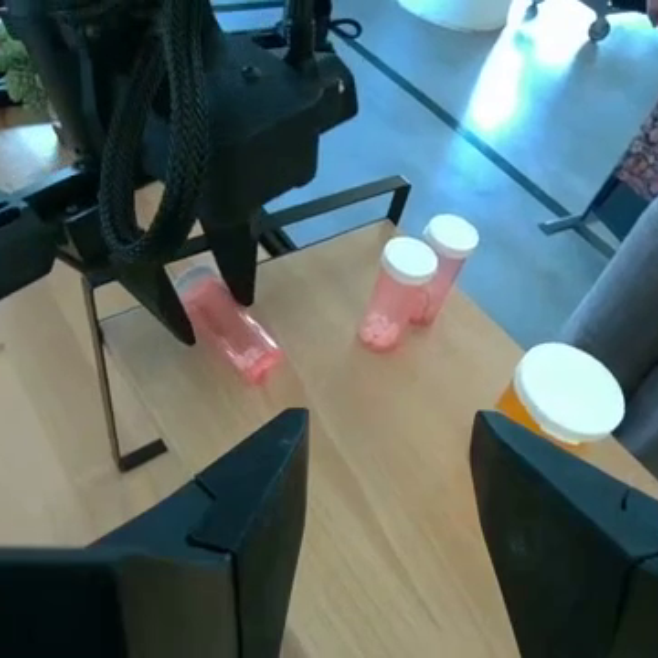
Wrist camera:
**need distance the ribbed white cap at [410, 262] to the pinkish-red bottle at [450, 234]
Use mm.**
31

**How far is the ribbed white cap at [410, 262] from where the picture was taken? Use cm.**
29.4

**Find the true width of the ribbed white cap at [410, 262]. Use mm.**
28

